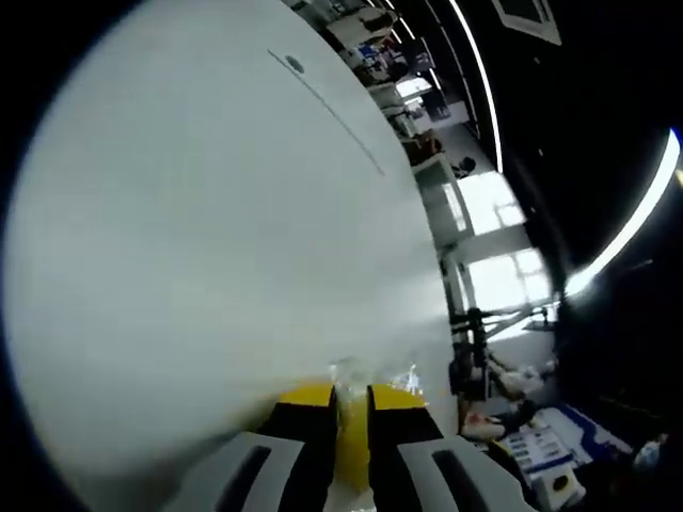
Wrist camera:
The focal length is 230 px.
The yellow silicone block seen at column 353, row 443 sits 9.4 centimeters from the camera.
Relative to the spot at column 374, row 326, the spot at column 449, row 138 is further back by 454.1 centimeters.
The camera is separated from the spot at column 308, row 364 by 11.8 centimeters.
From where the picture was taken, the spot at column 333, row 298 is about 15.5 centimeters away.
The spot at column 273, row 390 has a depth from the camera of 9.2 centimeters.
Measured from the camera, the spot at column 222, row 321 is 8.1 centimeters away.
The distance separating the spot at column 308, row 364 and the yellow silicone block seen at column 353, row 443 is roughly 5.1 centimeters.
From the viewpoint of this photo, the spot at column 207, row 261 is 8.1 centimeters away.
